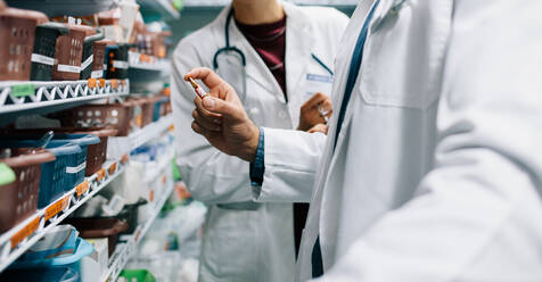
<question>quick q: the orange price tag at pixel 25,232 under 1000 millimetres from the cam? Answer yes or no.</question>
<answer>yes</answer>
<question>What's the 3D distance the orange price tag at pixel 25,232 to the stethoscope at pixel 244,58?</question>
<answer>About 686 millimetres.</answer>
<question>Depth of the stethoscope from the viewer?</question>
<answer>I'd say 1333 millimetres.</answer>
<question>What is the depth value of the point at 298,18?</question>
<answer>Roughly 1387 millimetres.</answer>
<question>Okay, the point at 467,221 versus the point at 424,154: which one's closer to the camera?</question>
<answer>The nearer one is the point at 467,221.</answer>
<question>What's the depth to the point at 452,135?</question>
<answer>Close to 684 millimetres.</answer>
